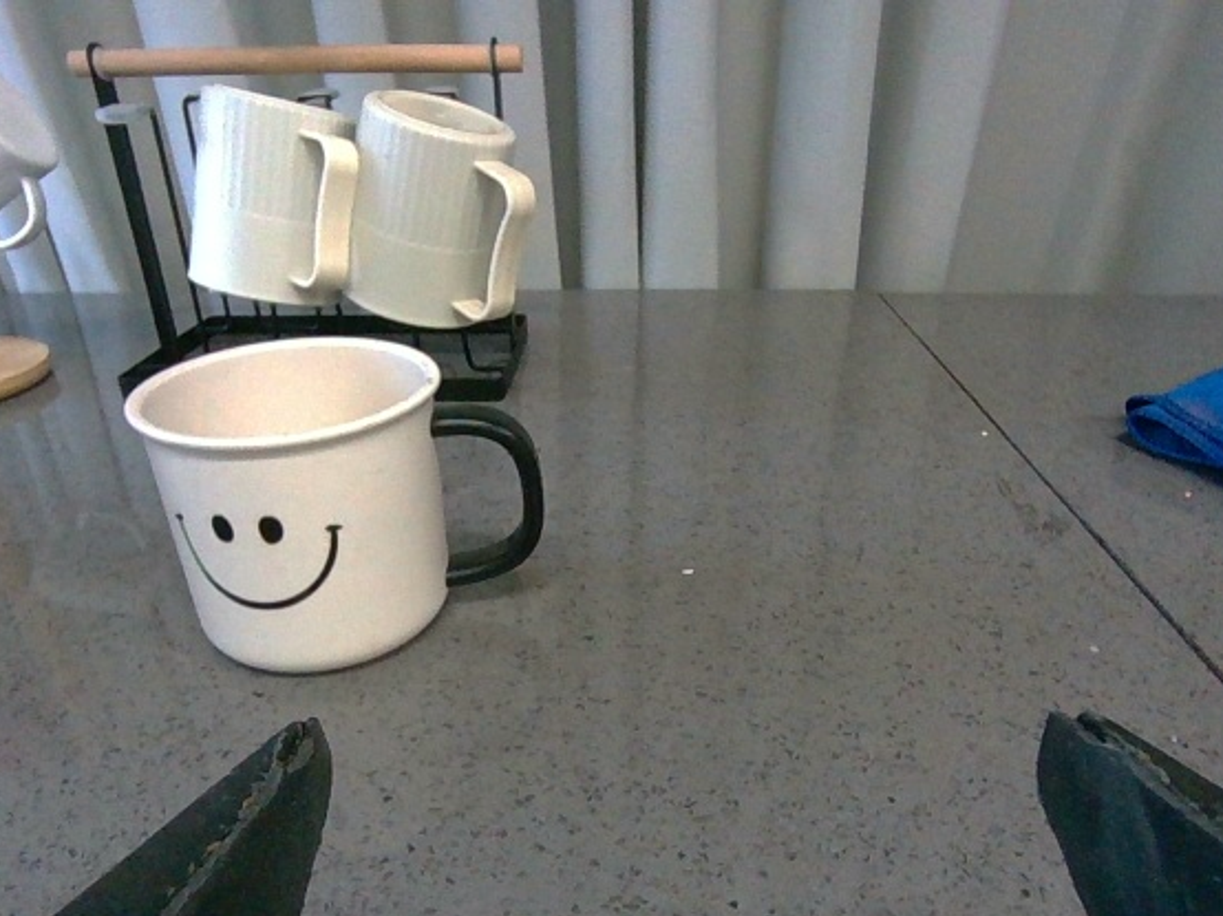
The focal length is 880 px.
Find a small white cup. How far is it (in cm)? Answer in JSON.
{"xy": [279, 160], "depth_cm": 42.9}
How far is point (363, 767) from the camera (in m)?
0.25
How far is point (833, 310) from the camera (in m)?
0.65
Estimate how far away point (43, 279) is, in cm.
73.3
